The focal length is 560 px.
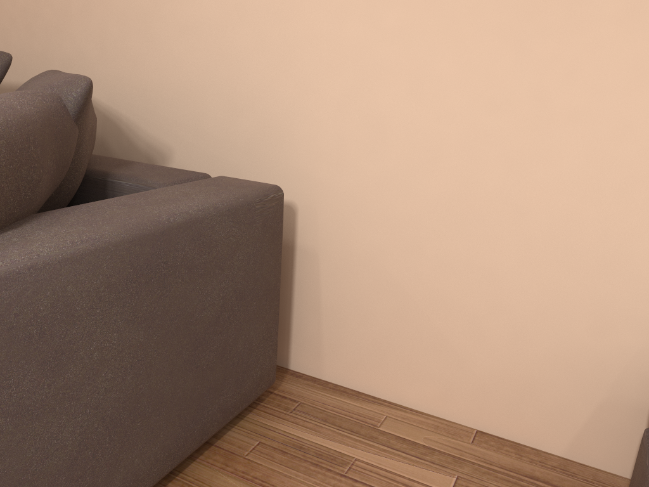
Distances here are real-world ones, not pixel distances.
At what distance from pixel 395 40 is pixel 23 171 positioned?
1.10m

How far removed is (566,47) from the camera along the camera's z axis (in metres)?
1.49

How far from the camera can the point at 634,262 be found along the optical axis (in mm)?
1537

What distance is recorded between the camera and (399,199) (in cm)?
180

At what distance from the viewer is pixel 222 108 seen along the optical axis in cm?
203

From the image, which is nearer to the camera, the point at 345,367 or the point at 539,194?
the point at 539,194

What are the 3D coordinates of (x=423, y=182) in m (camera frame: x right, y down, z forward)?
(0.31, -0.19, 1.75)

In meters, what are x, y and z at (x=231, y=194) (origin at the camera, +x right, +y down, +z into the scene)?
(-0.26, -0.14, 1.56)

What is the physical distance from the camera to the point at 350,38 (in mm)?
1754

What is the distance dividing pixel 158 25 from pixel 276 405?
1436mm

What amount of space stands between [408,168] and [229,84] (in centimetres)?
72

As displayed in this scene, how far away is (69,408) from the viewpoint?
112 cm

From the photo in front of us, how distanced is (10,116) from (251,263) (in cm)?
74

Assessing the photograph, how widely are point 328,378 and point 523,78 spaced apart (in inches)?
48.0

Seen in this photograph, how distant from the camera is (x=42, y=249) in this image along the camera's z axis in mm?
1024

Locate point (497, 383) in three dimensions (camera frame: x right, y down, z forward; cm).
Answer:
(55, 45, 180)

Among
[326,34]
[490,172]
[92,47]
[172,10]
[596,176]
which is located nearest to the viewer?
[596,176]

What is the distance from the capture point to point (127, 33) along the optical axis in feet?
7.04

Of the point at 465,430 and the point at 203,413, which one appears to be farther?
the point at 465,430

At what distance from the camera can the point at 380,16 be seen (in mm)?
1697

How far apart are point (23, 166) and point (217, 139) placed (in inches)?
39.7

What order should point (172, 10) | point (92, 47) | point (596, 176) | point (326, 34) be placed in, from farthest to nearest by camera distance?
point (92, 47) → point (172, 10) → point (326, 34) → point (596, 176)

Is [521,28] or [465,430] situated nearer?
[521,28]
